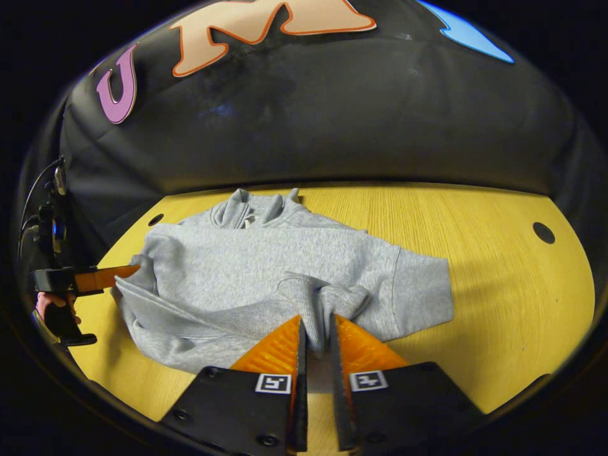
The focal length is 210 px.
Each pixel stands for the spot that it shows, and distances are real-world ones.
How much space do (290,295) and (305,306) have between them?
21mm

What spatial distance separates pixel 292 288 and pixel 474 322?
177 mm

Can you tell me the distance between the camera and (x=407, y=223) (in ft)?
0.805

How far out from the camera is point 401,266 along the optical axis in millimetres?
182

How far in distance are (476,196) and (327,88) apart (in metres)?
0.316

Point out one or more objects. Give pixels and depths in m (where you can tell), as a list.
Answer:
- sweatshirt [265,259]: 0.224 m
- table [493,278]

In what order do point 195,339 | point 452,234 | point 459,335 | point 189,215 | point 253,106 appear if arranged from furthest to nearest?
point 189,215 > point 253,106 > point 452,234 > point 195,339 > point 459,335

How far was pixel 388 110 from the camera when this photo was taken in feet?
0.780

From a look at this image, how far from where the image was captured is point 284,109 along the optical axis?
0.278m

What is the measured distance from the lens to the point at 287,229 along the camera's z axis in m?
0.246

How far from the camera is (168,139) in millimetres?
354

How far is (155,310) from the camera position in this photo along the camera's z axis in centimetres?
17.2

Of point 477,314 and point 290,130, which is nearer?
point 477,314

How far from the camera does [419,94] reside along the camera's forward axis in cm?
19.9

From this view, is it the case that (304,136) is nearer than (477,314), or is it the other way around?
(477,314)

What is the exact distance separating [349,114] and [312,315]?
0.304 meters

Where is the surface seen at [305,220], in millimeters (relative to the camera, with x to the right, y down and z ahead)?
(2, -12, 261)

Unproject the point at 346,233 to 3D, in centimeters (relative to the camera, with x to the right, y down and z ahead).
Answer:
(4.6, 0.7, 21.7)
